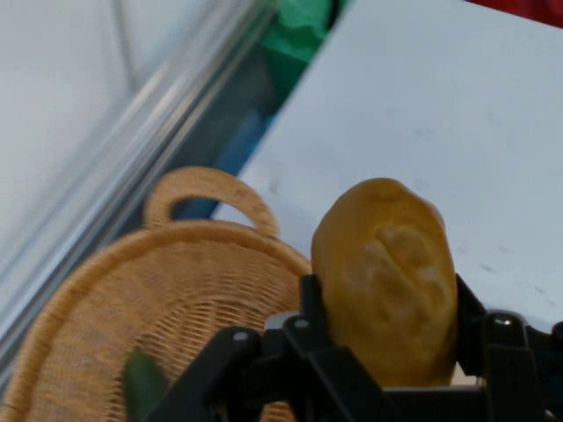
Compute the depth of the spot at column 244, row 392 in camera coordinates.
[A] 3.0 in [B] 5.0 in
[B]
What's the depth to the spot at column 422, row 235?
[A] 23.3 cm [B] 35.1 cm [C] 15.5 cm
[C]
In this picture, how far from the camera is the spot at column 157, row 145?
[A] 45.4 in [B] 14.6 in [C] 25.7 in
[C]
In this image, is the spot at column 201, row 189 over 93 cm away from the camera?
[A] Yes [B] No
[B]
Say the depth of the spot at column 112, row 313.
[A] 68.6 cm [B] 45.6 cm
[B]
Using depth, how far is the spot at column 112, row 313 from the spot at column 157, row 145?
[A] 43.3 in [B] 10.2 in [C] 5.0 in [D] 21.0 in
[B]
